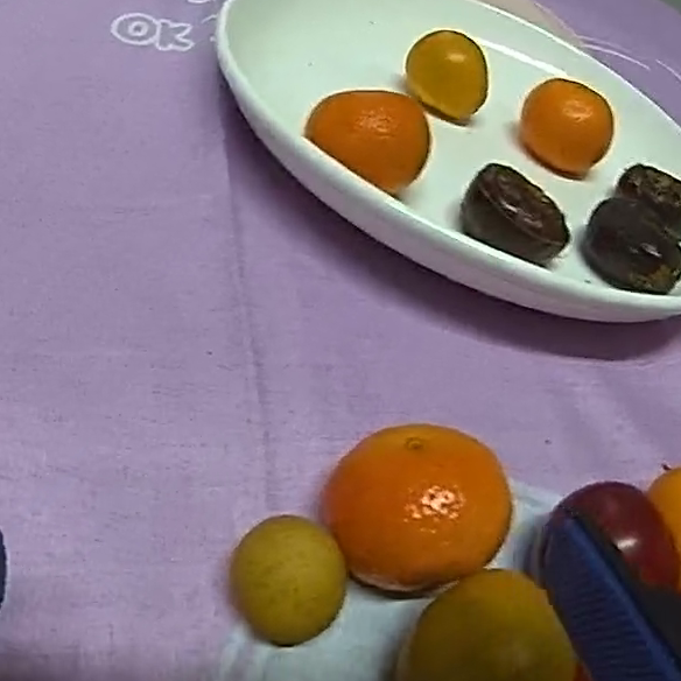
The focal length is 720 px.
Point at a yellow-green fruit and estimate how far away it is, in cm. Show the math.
Position in the image: (288, 566)
Opposite edges: (237, 608), (339, 550)
Apparent size = √((339 - 237)² + (608 - 550)²) = 117 px
Real size ≈ 2.4 cm
Distance = focal length × real size / apparent size = 720 × 2.4 / 117 = 14.8 cm
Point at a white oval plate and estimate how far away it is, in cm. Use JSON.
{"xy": [302, 34], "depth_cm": 32.2}
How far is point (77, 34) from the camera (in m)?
0.294
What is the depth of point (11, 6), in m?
0.299
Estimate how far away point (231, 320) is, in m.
0.206
